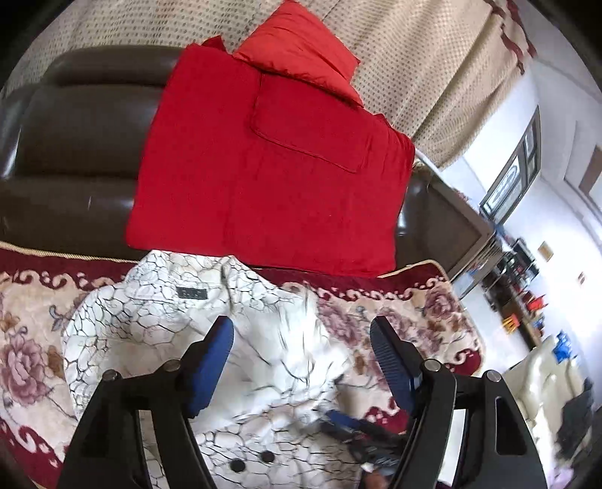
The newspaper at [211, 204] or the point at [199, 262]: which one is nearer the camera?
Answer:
Not in this picture
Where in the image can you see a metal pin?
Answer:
No metal pin visible
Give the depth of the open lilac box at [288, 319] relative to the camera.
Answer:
No open lilac box visible
Where in the image do you see a folded red quilt, and how far from the camera (in centimeters)?
Answer:
[271, 169], 53.6 cm
